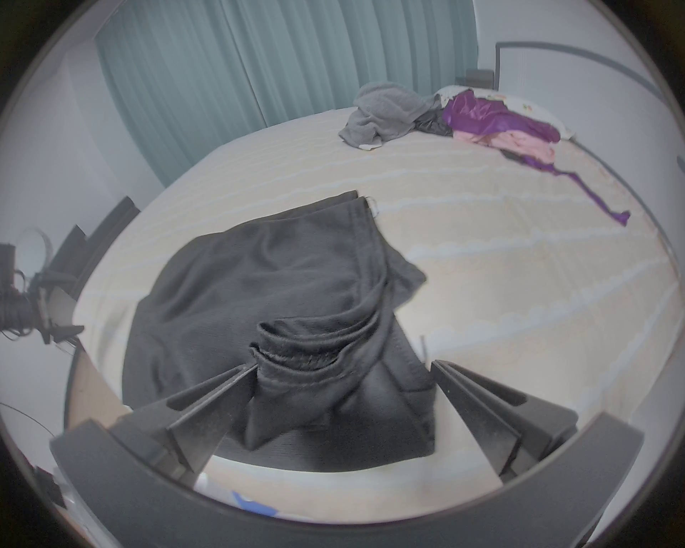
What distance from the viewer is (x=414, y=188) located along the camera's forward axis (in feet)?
0.695

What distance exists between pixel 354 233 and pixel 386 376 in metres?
0.114

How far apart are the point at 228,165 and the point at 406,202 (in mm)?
620

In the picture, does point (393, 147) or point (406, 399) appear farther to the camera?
point (393, 147)

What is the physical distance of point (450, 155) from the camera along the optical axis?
0.263 m

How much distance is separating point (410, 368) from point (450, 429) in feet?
0.146

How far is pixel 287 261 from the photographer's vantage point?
6.02 inches

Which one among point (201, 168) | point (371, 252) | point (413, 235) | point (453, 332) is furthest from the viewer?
point (201, 168)

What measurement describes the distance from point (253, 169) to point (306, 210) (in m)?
0.328

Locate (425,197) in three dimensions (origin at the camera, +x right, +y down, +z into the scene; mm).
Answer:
(99, -92, 198)

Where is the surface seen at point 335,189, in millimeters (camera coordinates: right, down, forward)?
(-9, -118, 242)

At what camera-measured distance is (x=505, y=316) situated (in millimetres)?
105

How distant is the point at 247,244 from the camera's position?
0.165 m

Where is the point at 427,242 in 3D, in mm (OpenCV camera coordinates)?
(78, -30, 159)

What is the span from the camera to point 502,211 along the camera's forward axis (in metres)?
0.165

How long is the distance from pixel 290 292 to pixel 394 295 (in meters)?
0.074

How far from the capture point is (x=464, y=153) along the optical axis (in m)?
0.265

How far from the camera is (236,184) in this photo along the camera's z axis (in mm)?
353

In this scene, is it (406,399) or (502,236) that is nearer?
(406,399)

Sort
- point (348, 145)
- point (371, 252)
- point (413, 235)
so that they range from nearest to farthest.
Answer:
point (371, 252) → point (413, 235) → point (348, 145)

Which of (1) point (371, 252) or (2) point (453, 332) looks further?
(1) point (371, 252)

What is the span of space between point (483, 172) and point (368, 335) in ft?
0.979

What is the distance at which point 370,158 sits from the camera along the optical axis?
0.946ft
